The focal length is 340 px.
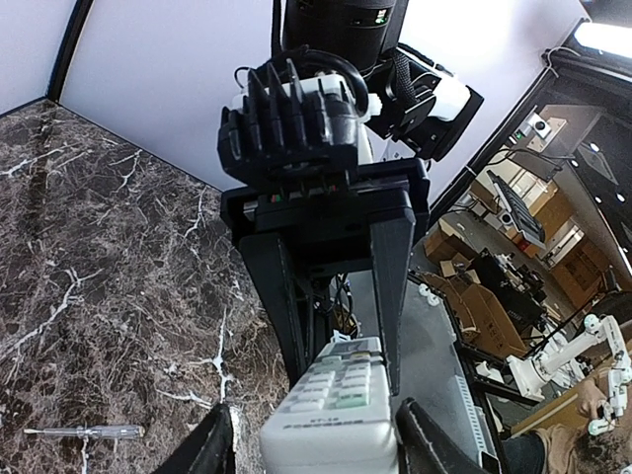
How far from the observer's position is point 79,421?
0.849 feet

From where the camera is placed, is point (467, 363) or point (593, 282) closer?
point (467, 363)

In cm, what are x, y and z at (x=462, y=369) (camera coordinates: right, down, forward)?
(39.8, 33.7, 76.6)

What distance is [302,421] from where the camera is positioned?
0.08 meters

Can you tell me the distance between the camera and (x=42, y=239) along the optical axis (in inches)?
14.85

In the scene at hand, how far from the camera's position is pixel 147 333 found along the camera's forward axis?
392mm

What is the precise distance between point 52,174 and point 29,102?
0.973 ft

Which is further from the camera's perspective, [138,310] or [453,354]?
[453,354]

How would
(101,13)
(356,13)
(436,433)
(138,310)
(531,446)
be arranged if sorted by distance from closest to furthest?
(436,433) < (356,13) < (138,310) < (101,13) < (531,446)

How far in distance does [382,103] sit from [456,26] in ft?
1.91

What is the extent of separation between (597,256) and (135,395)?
592.6 centimetres

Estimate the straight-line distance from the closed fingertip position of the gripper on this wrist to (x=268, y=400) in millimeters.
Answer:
374

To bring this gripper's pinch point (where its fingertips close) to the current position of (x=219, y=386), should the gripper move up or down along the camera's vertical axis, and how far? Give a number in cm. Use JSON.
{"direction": "down", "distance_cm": 13.6}

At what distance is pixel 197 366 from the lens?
40.1 centimetres

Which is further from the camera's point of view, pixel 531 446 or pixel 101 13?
pixel 531 446

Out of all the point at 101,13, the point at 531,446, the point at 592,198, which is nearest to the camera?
the point at 101,13

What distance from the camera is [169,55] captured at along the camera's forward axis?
633 mm

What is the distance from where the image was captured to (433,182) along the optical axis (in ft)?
2.63

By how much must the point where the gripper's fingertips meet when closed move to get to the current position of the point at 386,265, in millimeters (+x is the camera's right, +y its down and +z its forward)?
(30, -43, 46)

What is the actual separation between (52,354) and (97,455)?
0.405 ft

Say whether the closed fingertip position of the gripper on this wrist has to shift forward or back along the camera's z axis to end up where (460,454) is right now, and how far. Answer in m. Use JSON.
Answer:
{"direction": "back", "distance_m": 0.033}

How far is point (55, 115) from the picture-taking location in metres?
0.57

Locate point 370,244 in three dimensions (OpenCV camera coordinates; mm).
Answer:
(27, 2, 141)

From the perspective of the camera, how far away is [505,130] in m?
0.71

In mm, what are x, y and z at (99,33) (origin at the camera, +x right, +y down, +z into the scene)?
(-487, -480, 587)

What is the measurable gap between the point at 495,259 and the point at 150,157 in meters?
3.68

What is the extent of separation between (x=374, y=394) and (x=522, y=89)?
2.794 feet
